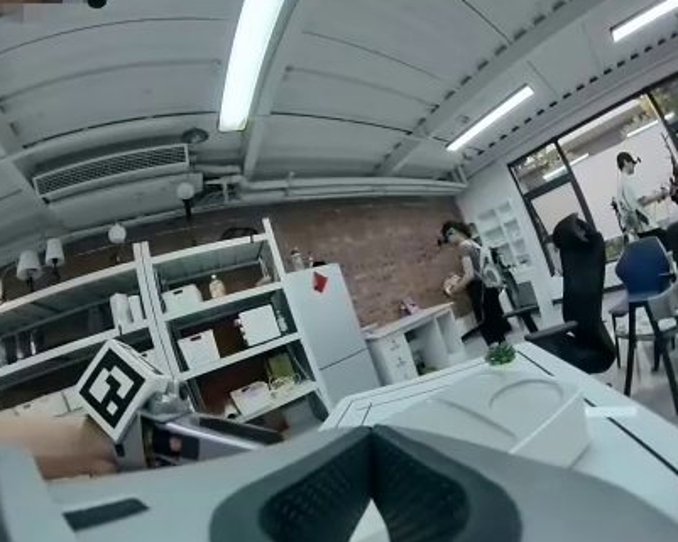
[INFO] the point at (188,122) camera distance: 182 centimetres
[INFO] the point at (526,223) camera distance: 350 centimetres
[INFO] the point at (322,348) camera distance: 202 centimetres
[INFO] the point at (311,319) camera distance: 207 centimetres
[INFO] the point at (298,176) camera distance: 326 centimetres
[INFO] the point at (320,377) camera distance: 189 centimetres
